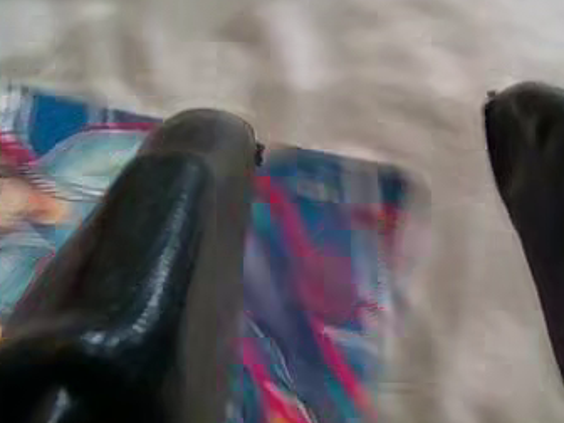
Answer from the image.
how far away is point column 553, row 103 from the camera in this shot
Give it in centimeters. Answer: 8.2
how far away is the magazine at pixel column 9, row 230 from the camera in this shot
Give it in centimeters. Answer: 31.2
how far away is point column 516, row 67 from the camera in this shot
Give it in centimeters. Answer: 37.0
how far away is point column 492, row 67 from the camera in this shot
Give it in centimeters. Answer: 37.0
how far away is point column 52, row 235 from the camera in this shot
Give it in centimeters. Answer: 31.0
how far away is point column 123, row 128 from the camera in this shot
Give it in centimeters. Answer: 34.5
